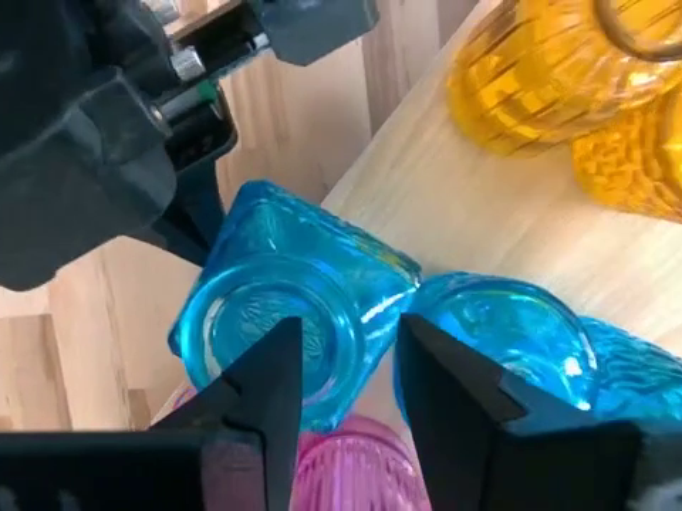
Input: Can you tell how far the point at (303, 460) is from the camera (metres)? Round it. Digits only.
Output: 0.21
Input: Say which is nearer to the lens: the point at (301, 439) or the point at (503, 291).
Output: point at (503, 291)
Input: What's the straight distance from the point at (468, 151) over to the point at (303, 460) (metres)? Round it. Digits only.
Output: 0.17
Input: Not the pixel distance, the real one: how far is the point at (503, 291) from the point at (527, 37) (metres)? Round it. Digits only.
Output: 0.08
Input: I'd like the distance from the camera to the point at (468, 151). Use metres. Round it. Digits only.
Output: 0.23
Input: Estimate the distance from the camera to the point at (527, 37). Use metres. Round it. Digits only.
Output: 0.15
Input: Distance of the point at (228, 332) from the lens (metres)? Round it. Digits only.
Output: 0.13
Input: So how far away from us is the point at (641, 100) in this picture (metres)? Round it. Digits only.
Output: 0.14
